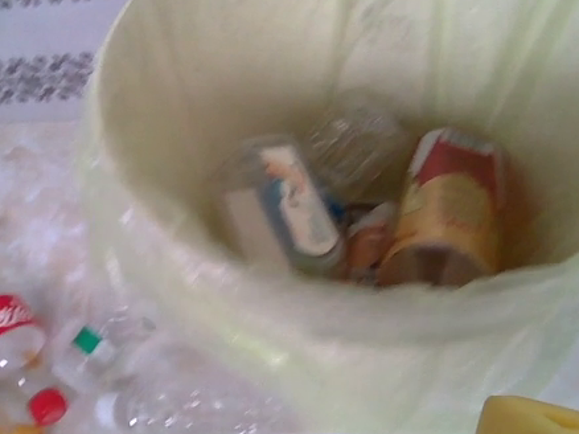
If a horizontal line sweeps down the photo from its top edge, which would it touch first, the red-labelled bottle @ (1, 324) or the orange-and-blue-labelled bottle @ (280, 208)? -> The orange-and-blue-labelled bottle
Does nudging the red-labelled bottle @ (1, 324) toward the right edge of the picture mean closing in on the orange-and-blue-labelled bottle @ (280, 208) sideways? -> Yes
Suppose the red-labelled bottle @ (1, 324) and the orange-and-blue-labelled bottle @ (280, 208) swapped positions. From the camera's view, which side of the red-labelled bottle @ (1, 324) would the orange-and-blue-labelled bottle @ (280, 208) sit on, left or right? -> Left
